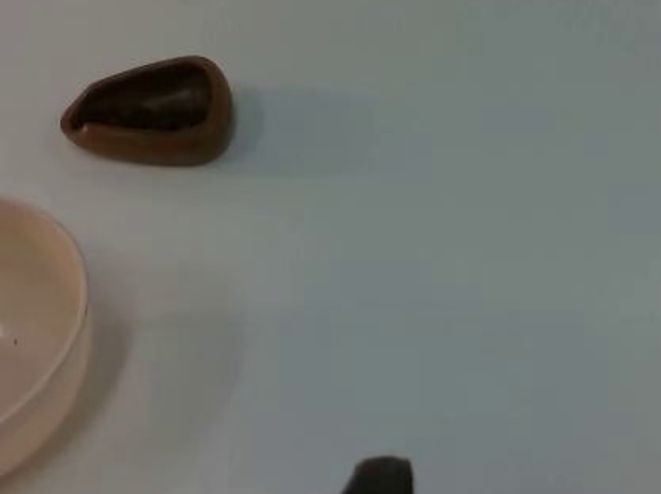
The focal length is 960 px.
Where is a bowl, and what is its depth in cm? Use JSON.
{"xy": [18, 273], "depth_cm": 45.9}
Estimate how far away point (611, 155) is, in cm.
54.6
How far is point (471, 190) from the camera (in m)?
0.530
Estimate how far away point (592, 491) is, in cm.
41.1
